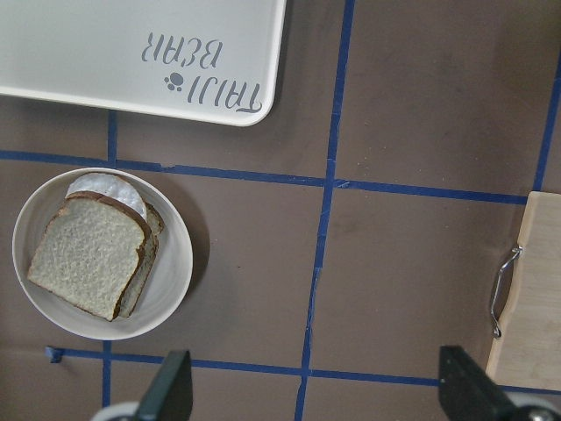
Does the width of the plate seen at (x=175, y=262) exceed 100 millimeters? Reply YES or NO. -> YES.
